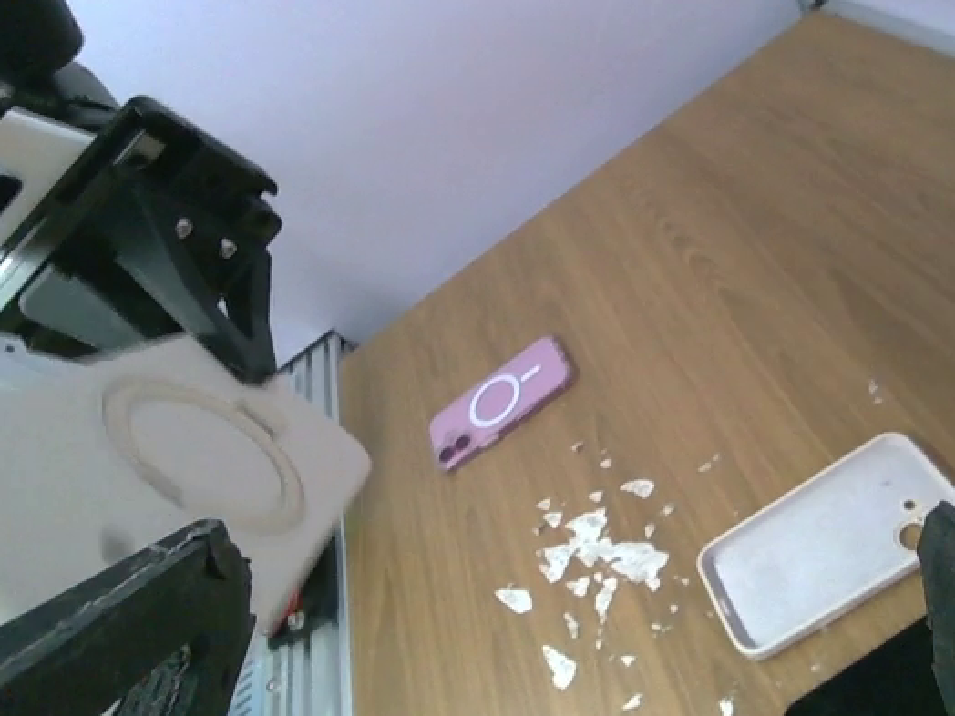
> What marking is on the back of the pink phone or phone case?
It has a white ring with a short white line beside it.
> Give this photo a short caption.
Robot gripper above a messy wooden table
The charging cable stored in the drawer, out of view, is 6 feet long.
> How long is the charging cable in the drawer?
6 feet
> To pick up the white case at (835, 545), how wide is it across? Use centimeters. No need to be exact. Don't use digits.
Eight centimetres.
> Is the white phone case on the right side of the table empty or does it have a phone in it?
It is empty, with its inside facing up.
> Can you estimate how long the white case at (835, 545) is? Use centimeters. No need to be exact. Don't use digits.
Fifteen centimetres.
